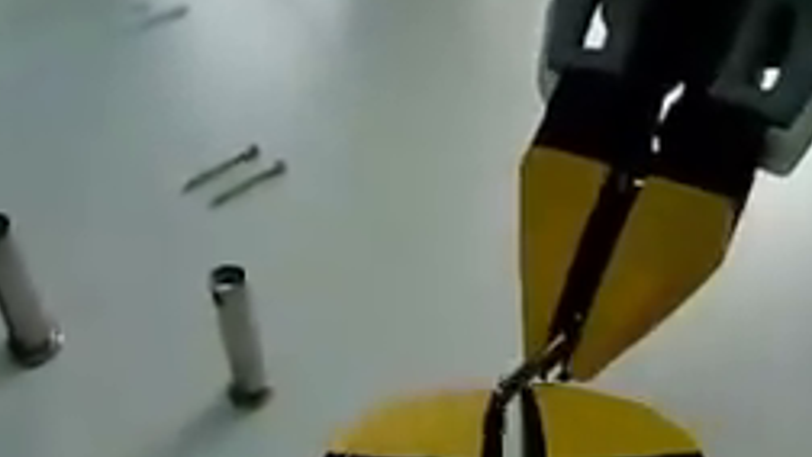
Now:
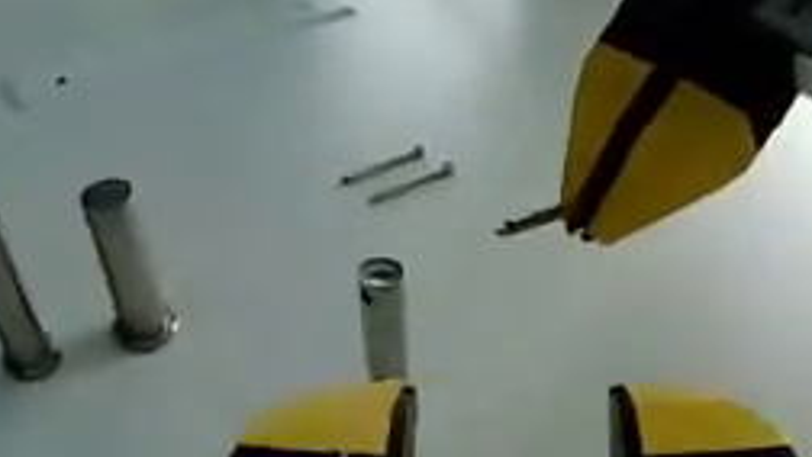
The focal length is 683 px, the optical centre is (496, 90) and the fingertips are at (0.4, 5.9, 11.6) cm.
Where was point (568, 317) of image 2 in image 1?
[413, 305]
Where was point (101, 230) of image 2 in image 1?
out of view
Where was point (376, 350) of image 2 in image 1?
[233, 350]
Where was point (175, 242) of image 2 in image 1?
[49, 261]
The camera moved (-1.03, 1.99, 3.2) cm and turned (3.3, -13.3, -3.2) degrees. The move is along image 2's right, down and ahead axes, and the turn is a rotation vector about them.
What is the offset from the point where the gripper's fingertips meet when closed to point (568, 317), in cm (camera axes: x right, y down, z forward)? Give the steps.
In image 1: (413, 305)
Lens distortion: too large to triangulate
Estimated depth ~ 26.2 cm
Right of the camera ~ 2.9 cm
Down from the camera ~ 9.1 cm
From the fingertips = (right, down, depth) - fingertips = (2.9, 9.1, 26.2) - (0.4, 5.9, 11.6) = (2.5, 3.2, 14.6) cm
Would the fingertips close on that exact spot? no
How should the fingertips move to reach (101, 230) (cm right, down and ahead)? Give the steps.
In image 1: out of view, so can't triangulate
Estimated depth ~ 19.6 cm
Right of the camera ~ -13.1 cm
Down from the camera ~ 4.7 cm
From the fingertips = (right, down, depth) - fingertips = (-13.1, 4.7, 19.6) - (0.4, 5.9, 11.6) = (-13.5, -1.2, 8.0) cm
Would the fingertips close on that exact spot? no
